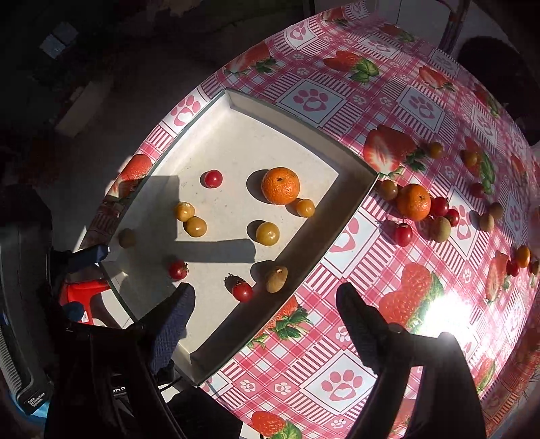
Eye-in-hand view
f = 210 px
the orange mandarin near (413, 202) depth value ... 17 cm.
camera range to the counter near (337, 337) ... 19 cm.
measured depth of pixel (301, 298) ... 20 cm.
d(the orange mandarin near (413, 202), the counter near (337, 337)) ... 16 cm.
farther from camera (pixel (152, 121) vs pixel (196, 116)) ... Pixel (152, 121).
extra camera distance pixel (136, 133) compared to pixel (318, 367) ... 86 cm.
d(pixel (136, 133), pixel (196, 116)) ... 121 cm.
